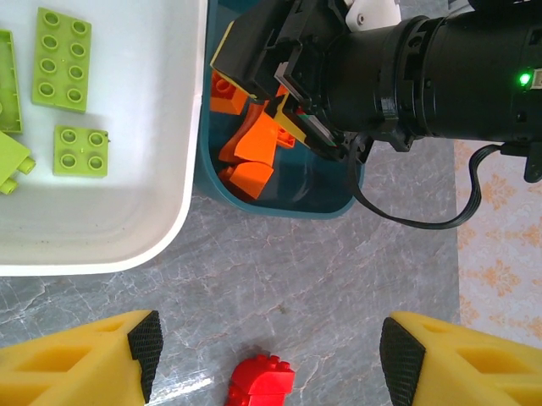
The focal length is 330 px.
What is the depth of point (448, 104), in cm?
14.5
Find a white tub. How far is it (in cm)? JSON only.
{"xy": [127, 237], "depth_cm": 23.8}
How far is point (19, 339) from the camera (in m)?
0.217
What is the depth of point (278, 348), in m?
0.333
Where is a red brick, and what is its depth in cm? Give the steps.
Pixel: (258, 382)
Endpoints: (233, 374), (294, 374)
Apparent size = 294 - 233 = 61 px
Actual size ~ 5.5 cm
Depth = focal length * actual size / apparent size = 330 * 5.5 / 61 = 29.8 cm
